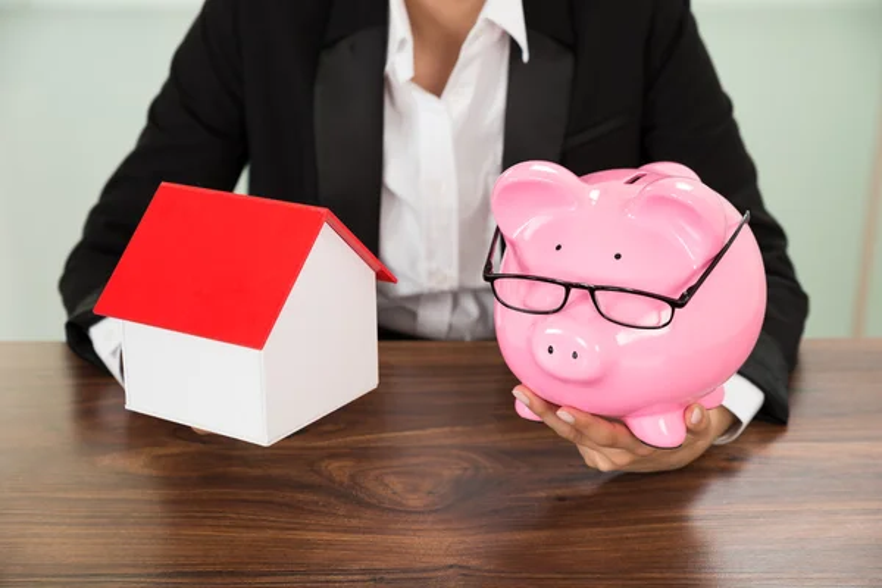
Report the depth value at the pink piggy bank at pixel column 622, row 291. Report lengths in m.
0.961m
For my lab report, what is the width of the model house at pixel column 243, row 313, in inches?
7.4in
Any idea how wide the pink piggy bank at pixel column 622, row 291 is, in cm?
19.4cm
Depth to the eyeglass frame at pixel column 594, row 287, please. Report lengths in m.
0.960m
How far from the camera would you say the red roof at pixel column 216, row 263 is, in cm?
100.6cm
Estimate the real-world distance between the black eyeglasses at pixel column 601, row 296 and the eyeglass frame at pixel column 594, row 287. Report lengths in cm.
1.5cm
